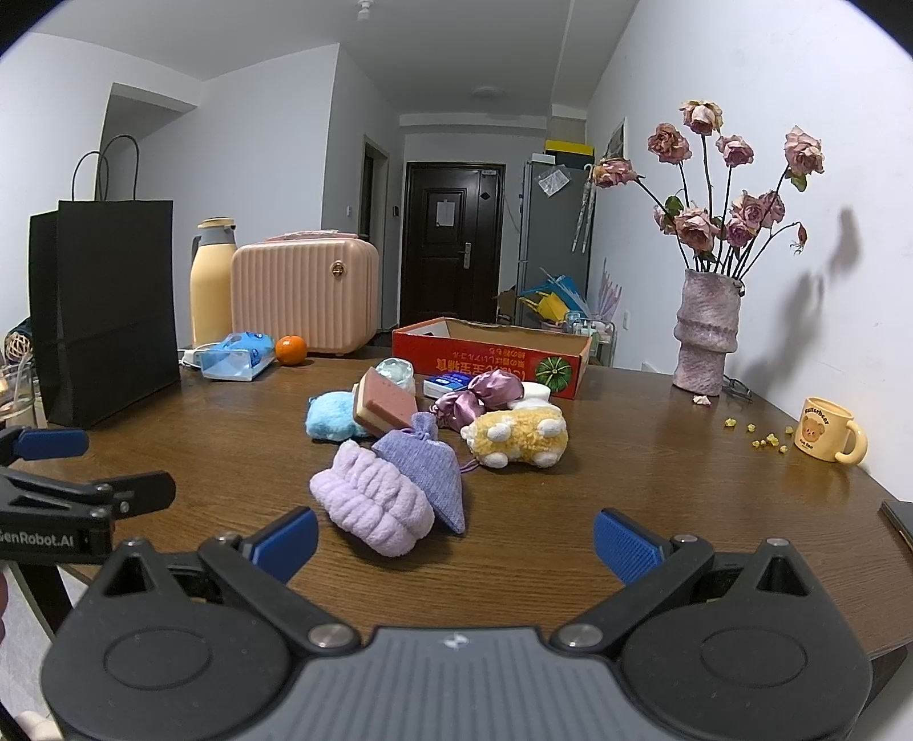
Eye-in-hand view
Question: On the horizontal interval spanning the centers of the mug and the lilac headband, which end, right or left, is the lilac headband at?
Answer: Left

Question: If the arm must grab whichever item is horizontally nearer the right edge of the image, which does it take, the lilac headband or the mug?
Answer: The mug

